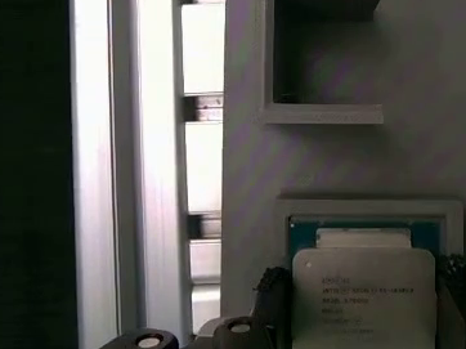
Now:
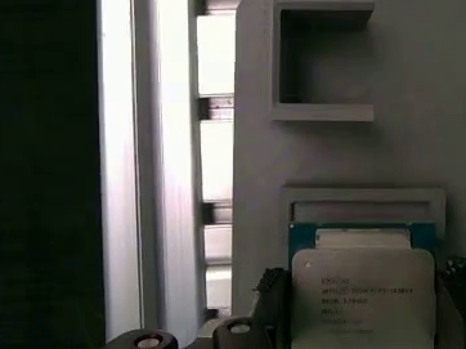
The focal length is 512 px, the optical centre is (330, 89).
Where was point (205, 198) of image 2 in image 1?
[190, 208]
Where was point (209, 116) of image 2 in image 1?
[196, 117]
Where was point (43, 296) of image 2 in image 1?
[37, 300]
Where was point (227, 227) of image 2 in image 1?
[215, 242]
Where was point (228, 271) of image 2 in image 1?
[215, 289]
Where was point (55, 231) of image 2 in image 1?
[50, 233]
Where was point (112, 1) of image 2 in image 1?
out of view
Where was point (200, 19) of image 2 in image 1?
[185, 8]
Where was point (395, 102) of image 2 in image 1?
[405, 101]
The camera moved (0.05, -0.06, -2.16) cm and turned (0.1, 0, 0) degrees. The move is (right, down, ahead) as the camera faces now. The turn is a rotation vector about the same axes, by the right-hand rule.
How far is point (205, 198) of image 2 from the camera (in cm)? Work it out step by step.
Match in image 1: (190, 208)
Lens distortion: small
Without the rotation = (190, 208) rotated by (-0.1, 0, 0) degrees = (190, 209)
Disparity in x = 190 - 205 = -15 px
Pixels from centre = 190 - 330 = -140 px
Depth = (focal length * move right - pixels from centre * move ahead) / disparity = (512 * 0.05 - (-140) * (-2.16)) / (-15) = (25.6 - 302.4) / (-15) = -276.8 / (-15) = 18.5 cm
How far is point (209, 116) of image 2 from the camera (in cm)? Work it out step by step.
Match in image 1: (196, 117)
Lens distortion: small
Without the rotation = (196, 117) rotated by (-0.1, 0, 0) degrees = (196, 118)
Disparity in x = 196 - 209 = -13 px
Pixels from centre = 196 - 330 = -134 px
Depth = (focal length * move right - pixels from centre * move ahead) / disparity = (512 * 0.05 - (-134) * (-2.16)) / (-13) = (25.6 - 289.44) / (-13) = -263.84 / (-13) = 20.3 cm
